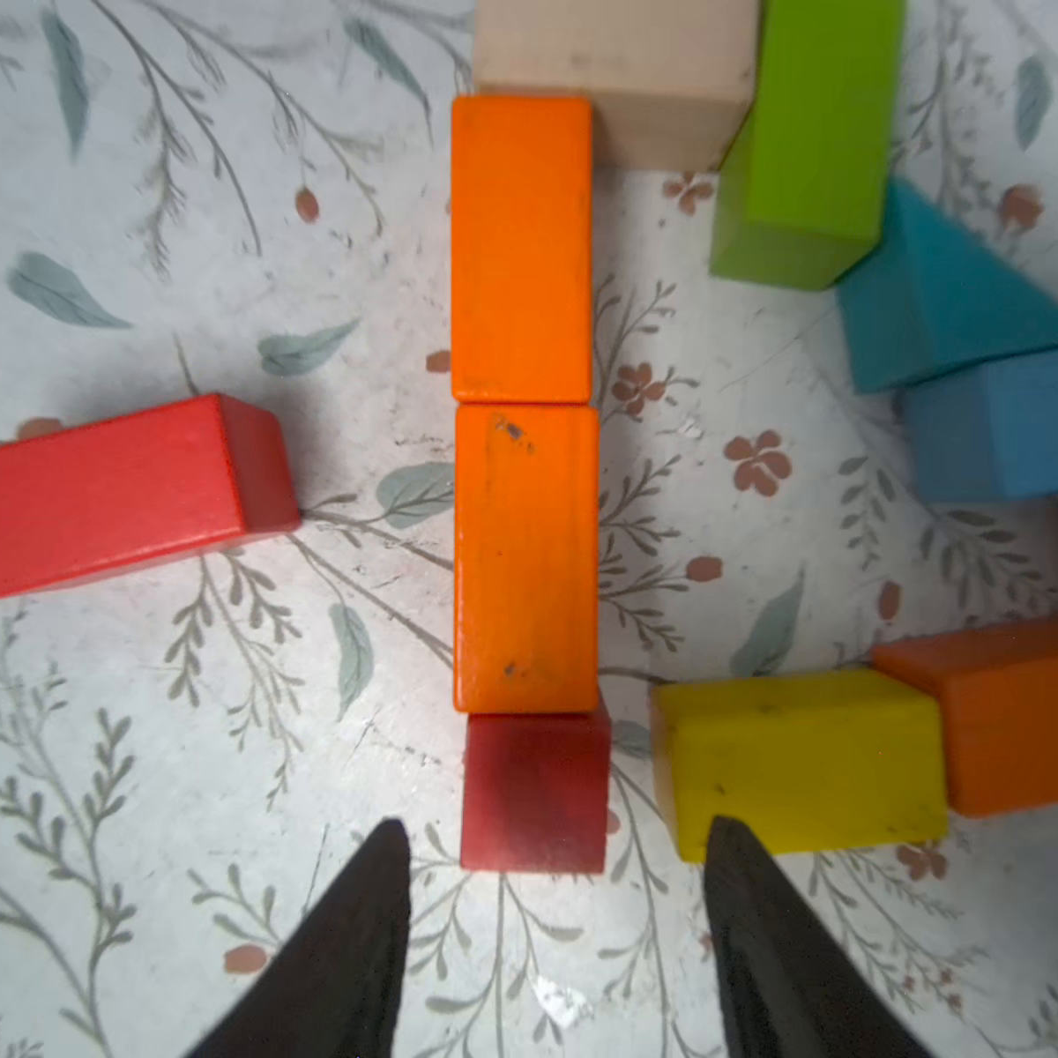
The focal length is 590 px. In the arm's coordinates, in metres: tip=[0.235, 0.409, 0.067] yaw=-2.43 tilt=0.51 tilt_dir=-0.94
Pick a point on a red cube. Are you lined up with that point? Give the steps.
Red cube: pixel (538, 758)
Spot straight below the gripper: (566, 792)
Offset right in the picture: about -0.005 m
Offset up in the picture: about 0.006 m
Picture right, in the arm's axes = (cos(yaw), sin(yaw)) = (cos(-2.43), sin(-2.43)) = (-0.757, -0.653)
Picture up, in the arm's axes = (-sin(yaw), cos(yaw)) = (0.653, -0.757)
Move = offset right * picture right + offset up * picture up = -0.005 * (-0.757, -0.653) + 0.006 * (0.653, -0.757) = (0.008, -0.001) m
Goal = tip + move = (0.235, 0.409) + (0.008, -0.001) = (0.243, 0.408) m
Distance to move = sqrt(0.008^2 + (-0.001)^2) = 0.008 m
Lined up (within 0.02 m)? 0.008 < 0.02, so yes
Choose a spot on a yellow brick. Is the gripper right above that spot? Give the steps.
Yellow brick: pixel (802, 755)
Spot straight below the gripper: (566, 792)
Offset right in the picture: about 0.050 m
Offset up in the picture: about 0.006 m
Picture right, in the arm's axes = (cos(yaw), sin(yaw)) = (cos(-2.43), sin(-2.43)) = (-0.757, -0.653)
Picture up, in the arm's axes = (-sin(yaw), cos(yaw)) = (0.653, -0.757)
Move = offset right * picture right + offset up * picture up = 0.050 * (-0.757, -0.653) + 0.006 * (0.653, -0.757) = (-0.034, -0.037) m
Goal = tip + move = (0.235, 0.409) + (-0.034, -0.037) = (0.201, 0.372) m
Distance to move = sqrt((-0.034)^2 + (-0.037)^2) = 0.050 m
Lined up (within 0.02 m)? 0.050 >= 0.02, so no
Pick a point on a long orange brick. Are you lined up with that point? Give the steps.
Long orange brick: pixel (526, 457)
Spot straight below the gripper: (566, 792)
Offset right in the picture: about -0.008 m
Offset up in the picture: about 0.064 m
Picture right, in the arm's axes = (cos(yaw), sin(yaw)) = (cos(-2.43), sin(-2.43)) = (-0.757, -0.653)
Picture up, in the arm's axes = (-sin(yaw), cos(yaw)) = (0.653, -0.757)
Move = offset right * picture right + offset up * picture up = -0.008 * (-0.757, -0.653) + 0.064 * (0.653, -0.757) = (0.048, -0.043) m
Goal = tip + move = (0.235, 0.409) + (0.048, -0.043) = (0.283, 0.366) m
Distance to move = sqrt(0.048^2 + (-0.043)^2) = 0.064 m
Lined up (within 0.02 m)? 0.064 >= 0.02, so no
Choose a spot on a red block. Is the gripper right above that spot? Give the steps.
Red block: pixel (79, 504)
Spot straight below the gripper: (566, 792)
Offset right in the picture: about -0.098 m
Offset up in the picture: about 0.054 m
Picture right, in the arm's axes = (cos(yaw), sin(yaw)) = (cos(-2.43), sin(-2.43)) = (-0.757, -0.653)
Picture up, in the arm's axes = (-sin(yaw), cos(yaw)) = (0.653, -0.757)
Move = offset right * picture right + offset up * picture up = -0.098 * (-0.757, -0.653) + 0.054 * (0.653, -0.757) = (0.109, 0.023) m
Goal = tip + move = (0.235, 0.409) + (0.109, 0.023) = (0.344, 0.432) m
Distance to move = sqrt(0.109^2 + 0.023^2) = 0.111 m
Lined up (within 0.02 m)? 0.111 >= 0.02, so no
